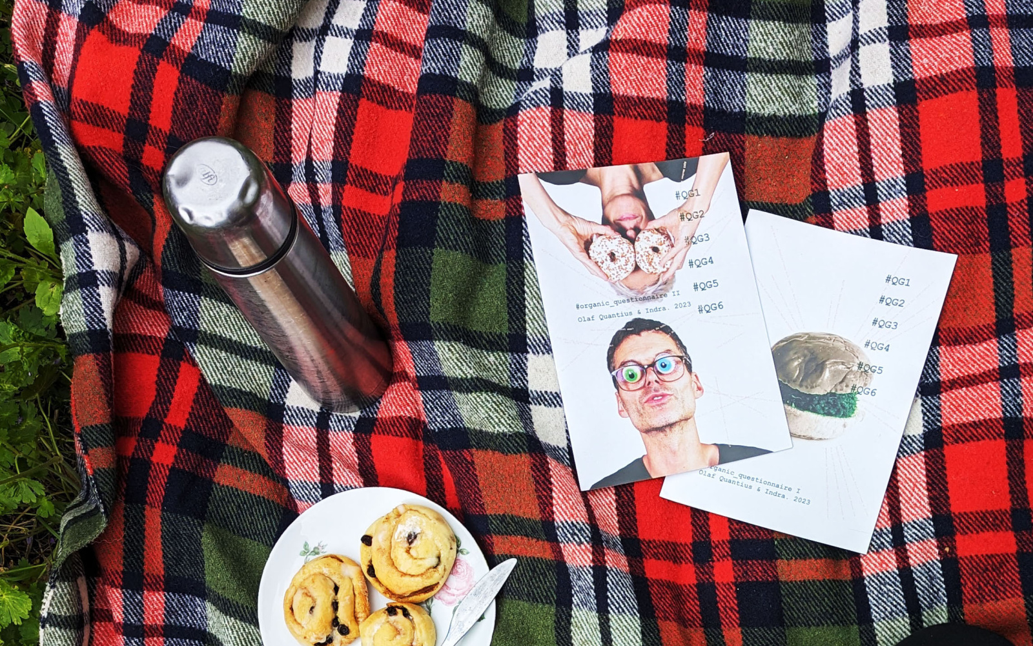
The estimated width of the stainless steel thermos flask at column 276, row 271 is 60 mm.
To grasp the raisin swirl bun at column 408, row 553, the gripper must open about 66 mm.
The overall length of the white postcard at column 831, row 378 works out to 214 mm.
